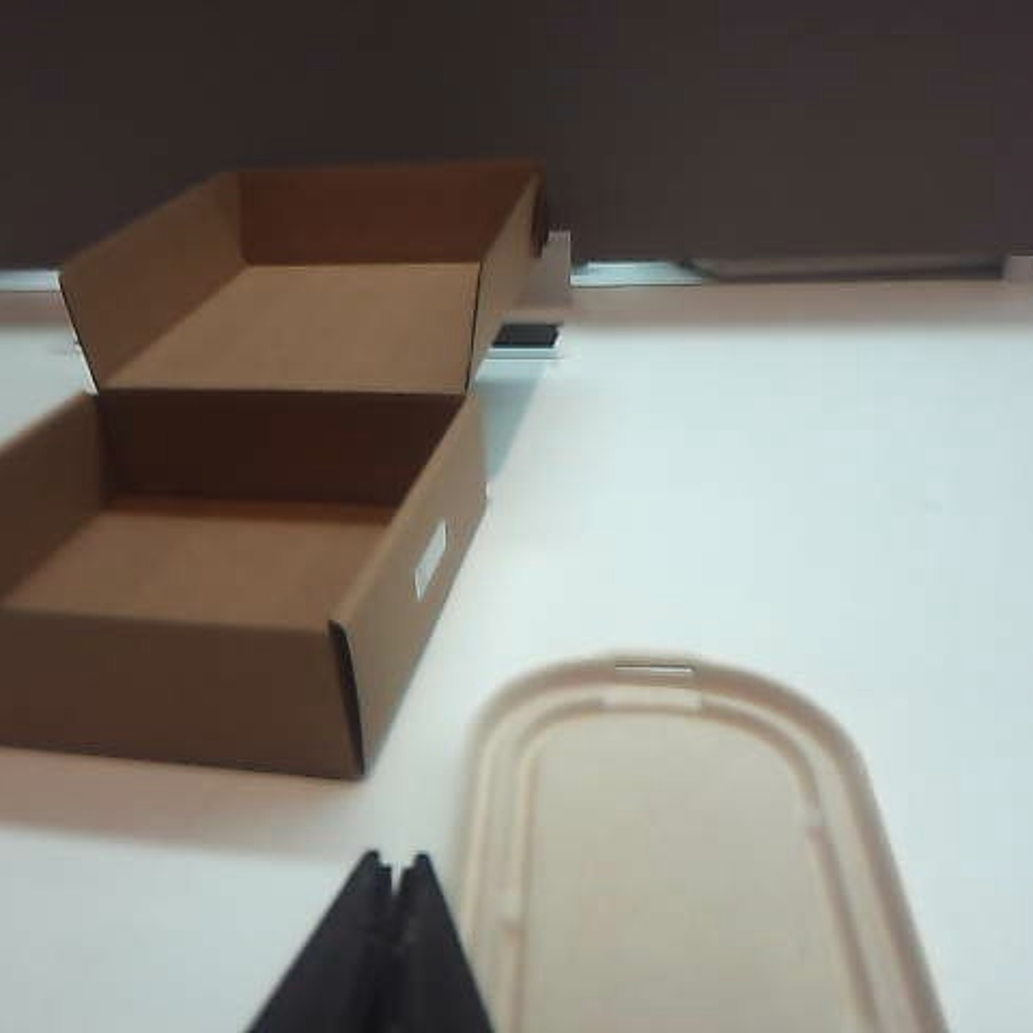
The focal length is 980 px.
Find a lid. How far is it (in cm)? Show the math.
Location: (676, 859)
Edges: (461, 844), (887, 844)
Apparent size = 887 - 461 = 426 px
Actual size: about 12.4 cm
Distance from the camera = focal length * actual size / apparent size = 980 * 12.4 / 426 = 28.5 cm
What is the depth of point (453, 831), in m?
0.307
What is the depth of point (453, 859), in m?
0.298
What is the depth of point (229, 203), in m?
0.613
